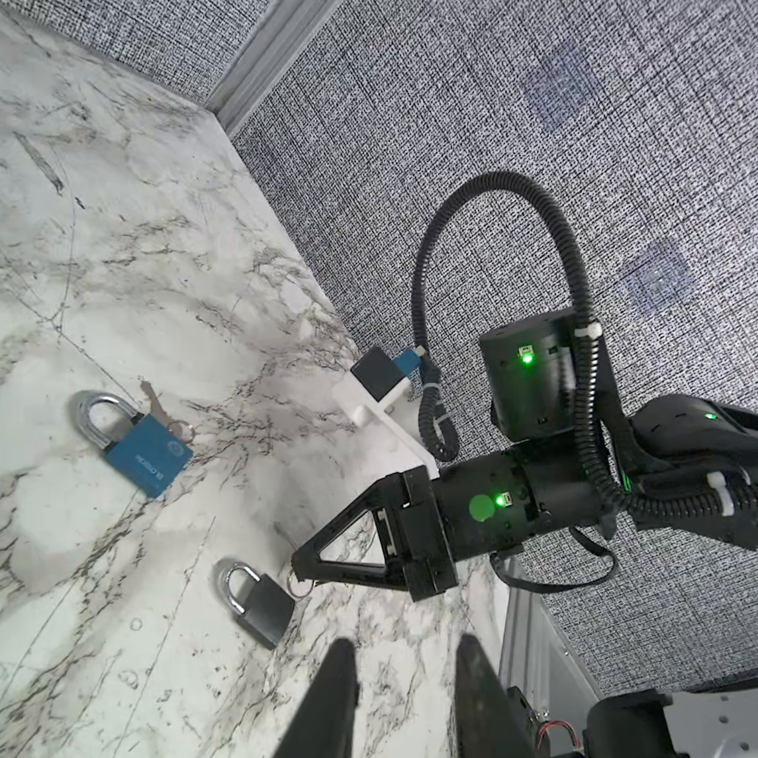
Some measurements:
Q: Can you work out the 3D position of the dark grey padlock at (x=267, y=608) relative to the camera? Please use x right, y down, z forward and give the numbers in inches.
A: (-3.3, 4.5, 10.8)
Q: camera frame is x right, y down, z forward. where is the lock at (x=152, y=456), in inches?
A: (-5.6, 1.0, 10.0)
